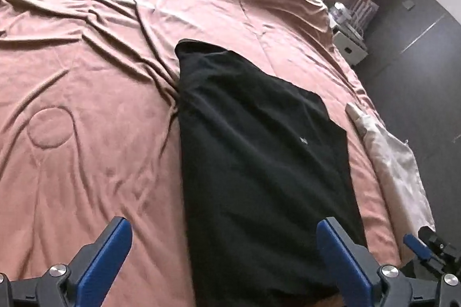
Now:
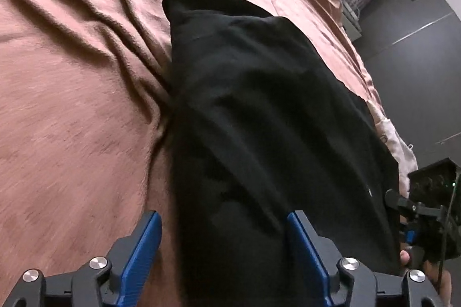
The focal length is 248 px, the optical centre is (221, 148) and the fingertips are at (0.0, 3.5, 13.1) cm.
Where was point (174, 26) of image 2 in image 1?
[180, 61]
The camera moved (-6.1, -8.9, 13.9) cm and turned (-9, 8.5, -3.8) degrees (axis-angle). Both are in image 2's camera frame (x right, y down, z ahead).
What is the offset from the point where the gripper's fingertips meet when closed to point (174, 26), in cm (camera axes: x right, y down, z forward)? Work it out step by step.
Match in image 1: (180, 61)
Lens distortion: significant, but it mostly cancels in the depth
Without the rotation = (180, 61) rotated by (9, -8.5, 3.8) degrees = (144, 6)
Disparity in x = 144 - 174 = -30 px
Pixels from centre = 144 - 221 = -77 px
Depth = (focal length * move right - pixels from centre * move ahead) / disparity = (248 * (-6.1) - (-77) * 13.9) / (-30) = (-1512.8 - (-1070.3)) / (-30) = -442.5 / (-30) = 14.8 cm
Right of the camera ≈ -3.1 cm
Down from the camera ≈ -8.2 cm
Offset = (right, down, depth) - fingertips = (-3.1, -8.2, 14.8) - (0.0, 3.5, 13.1) = (-3.1, -11.7, 1.7) cm
Between the fingers? no
